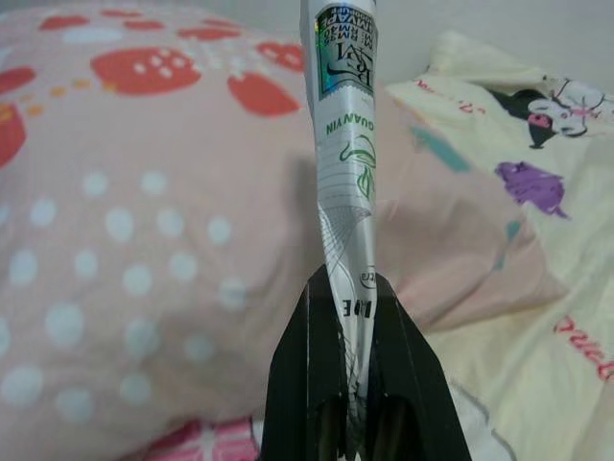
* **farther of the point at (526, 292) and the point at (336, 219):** the point at (526, 292)
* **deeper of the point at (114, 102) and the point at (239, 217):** the point at (114, 102)
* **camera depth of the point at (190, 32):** 14.1 inches
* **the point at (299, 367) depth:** 2.7 inches
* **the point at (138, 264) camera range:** 6.7 inches
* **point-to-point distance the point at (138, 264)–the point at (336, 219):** 4.6 inches
